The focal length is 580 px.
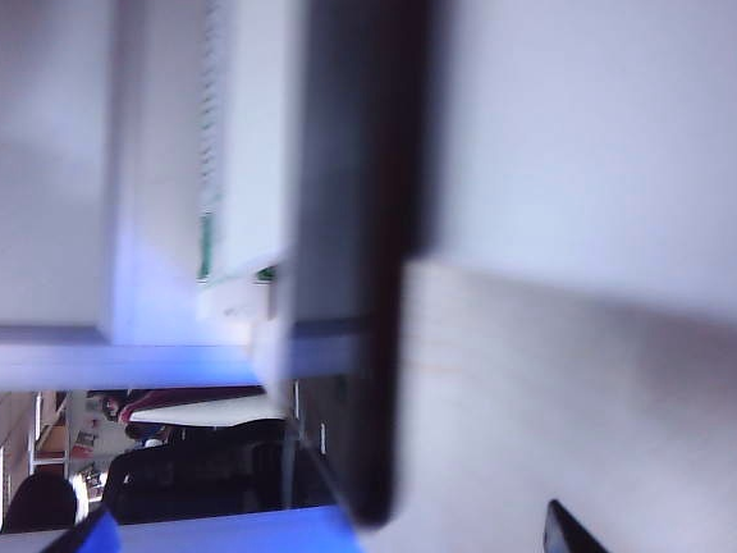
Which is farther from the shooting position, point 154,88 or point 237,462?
point 237,462

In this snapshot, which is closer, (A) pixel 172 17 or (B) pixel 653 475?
(B) pixel 653 475

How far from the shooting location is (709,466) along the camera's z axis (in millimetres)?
110

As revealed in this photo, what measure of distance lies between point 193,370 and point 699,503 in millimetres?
591

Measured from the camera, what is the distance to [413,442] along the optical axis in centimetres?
24.7

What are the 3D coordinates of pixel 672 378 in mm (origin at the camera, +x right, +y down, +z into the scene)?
(63, 21, 120)

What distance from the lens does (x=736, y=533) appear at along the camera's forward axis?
10.4cm

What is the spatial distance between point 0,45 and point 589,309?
2.079ft

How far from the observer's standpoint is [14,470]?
5013mm

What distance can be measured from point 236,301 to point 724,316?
45.7 cm

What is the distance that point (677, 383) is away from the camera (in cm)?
11.8

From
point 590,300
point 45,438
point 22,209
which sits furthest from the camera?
point 45,438

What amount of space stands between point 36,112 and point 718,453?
2.127 ft

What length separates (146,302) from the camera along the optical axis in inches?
24.31

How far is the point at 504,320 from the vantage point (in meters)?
0.182

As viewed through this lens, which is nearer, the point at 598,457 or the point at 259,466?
the point at 598,457

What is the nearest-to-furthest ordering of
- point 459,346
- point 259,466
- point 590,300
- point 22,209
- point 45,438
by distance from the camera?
point 590,300, point 459,346, point 22,209, point 259,466, point 45,438

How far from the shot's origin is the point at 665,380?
0.121 meters

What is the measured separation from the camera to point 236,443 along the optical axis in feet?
5.027

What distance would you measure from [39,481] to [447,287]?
1245 millimetres

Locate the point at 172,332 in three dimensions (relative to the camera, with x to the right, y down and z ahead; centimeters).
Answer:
(-20.9, 6.0, 62.9)

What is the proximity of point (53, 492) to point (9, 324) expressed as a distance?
74.2cm

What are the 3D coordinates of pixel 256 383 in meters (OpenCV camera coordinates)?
(-0.128, 0.122, 0.668)
